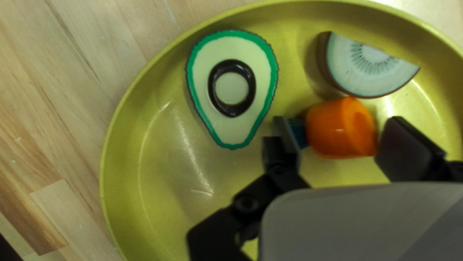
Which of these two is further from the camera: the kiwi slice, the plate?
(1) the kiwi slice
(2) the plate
2
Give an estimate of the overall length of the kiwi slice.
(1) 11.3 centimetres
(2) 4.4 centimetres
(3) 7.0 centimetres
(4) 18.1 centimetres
2
